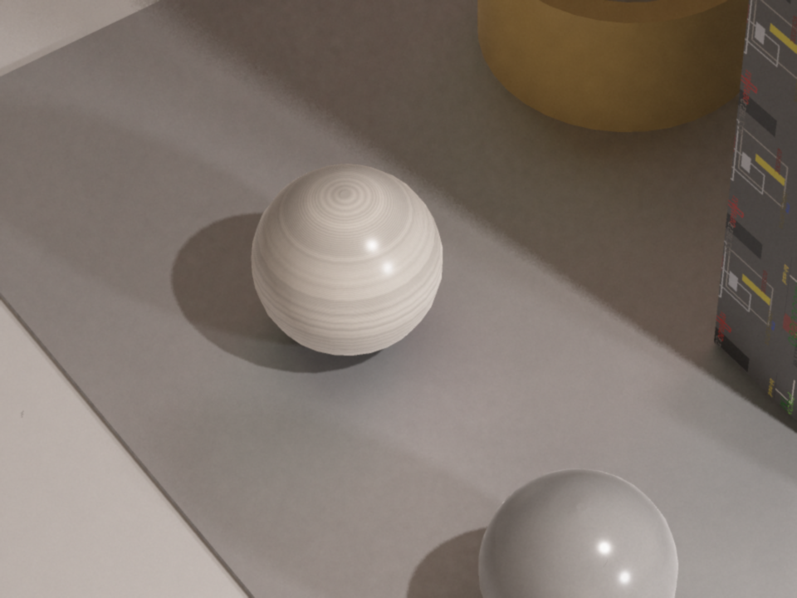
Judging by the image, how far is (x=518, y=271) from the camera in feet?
3.286

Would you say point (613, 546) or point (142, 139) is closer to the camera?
point (613, 546)

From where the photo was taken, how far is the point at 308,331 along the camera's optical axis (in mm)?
951

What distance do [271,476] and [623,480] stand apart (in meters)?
0.114

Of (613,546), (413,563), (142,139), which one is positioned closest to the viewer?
(613,546)

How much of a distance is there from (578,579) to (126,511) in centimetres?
14.9

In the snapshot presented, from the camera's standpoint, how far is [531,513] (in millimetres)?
875

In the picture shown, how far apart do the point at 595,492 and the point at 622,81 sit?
19.0 centimetres

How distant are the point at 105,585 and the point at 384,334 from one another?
0.109 meters

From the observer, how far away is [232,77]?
105.8 centimetres

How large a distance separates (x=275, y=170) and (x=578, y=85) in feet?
0.326

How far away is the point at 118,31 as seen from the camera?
1072 mm

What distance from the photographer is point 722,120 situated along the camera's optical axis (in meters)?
1.044

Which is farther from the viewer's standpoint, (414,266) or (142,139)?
(142,139)

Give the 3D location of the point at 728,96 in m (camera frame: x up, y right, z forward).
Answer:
(0.065, 0.106, 1.047)

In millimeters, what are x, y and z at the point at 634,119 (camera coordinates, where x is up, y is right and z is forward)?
(57, 75, 1036)

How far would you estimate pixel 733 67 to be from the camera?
40.88 inches

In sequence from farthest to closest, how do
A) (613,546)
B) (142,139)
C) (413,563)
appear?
1. (142,139)
2. (413,563)
3. (613,546)

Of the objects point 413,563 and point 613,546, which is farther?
point 413,563

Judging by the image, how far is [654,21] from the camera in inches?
39.57

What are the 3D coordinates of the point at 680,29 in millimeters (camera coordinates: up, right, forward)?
(83, 87, 1009)

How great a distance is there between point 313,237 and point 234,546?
9.2 cm

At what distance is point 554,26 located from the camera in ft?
3.329
